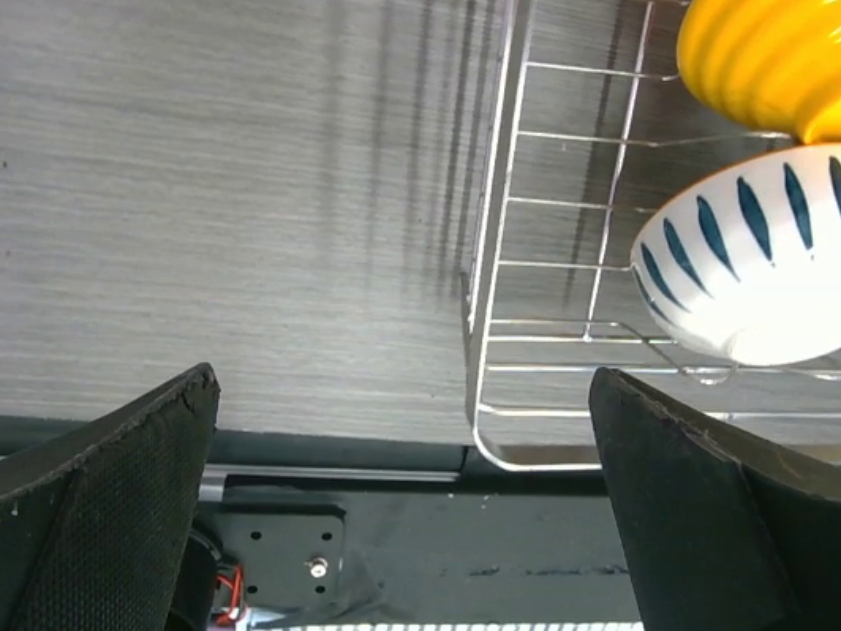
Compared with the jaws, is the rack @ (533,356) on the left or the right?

Right.

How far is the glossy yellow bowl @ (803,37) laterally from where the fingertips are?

0.127 m right.

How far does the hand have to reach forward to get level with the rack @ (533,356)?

0.116 m.

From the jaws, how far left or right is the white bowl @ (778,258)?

0.130 m right.

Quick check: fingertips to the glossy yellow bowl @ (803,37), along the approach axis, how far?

0.110 m.

